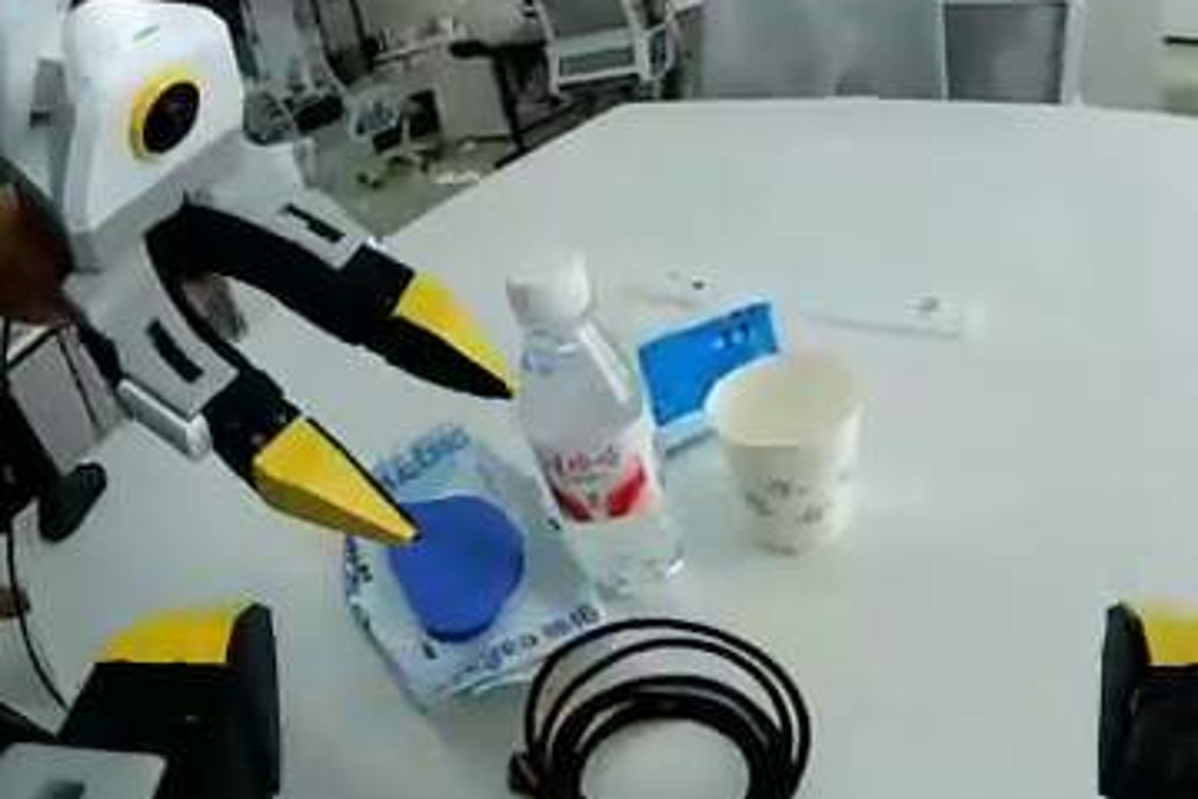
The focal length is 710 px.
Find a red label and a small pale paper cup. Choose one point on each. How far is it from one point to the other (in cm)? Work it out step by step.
Red label: pixel (603, 487), depth ≈ 30.5 cm
Small pale paper cup: pixel (793, 447), depth ≈ 30.8 cm
Gap in the image plane ≈ 8.6 cm
Depth gap = 30.8 - 30.5 = 0.3 cm
Total distance = √(gap in the image plane² + depth gap²) = √(8.6² + 0.3²) = 8.6 cm
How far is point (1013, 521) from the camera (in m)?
0.33
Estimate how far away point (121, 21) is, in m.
0.14
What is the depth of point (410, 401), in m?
0.55
